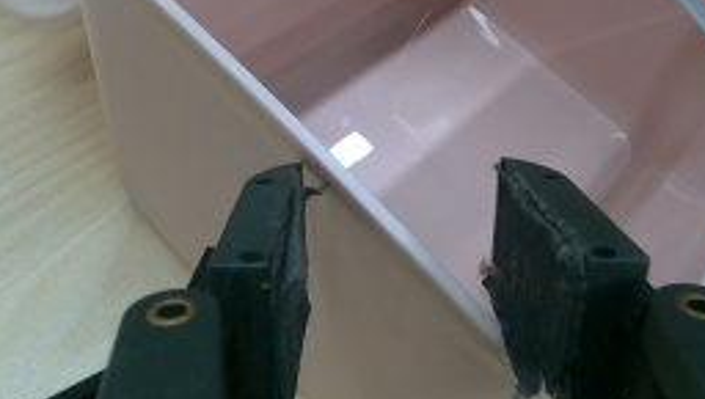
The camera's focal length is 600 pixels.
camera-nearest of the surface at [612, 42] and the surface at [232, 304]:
the surface at [232, 304]
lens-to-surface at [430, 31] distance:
295 mm
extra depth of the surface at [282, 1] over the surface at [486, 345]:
146 mm
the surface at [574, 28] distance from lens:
281 mm
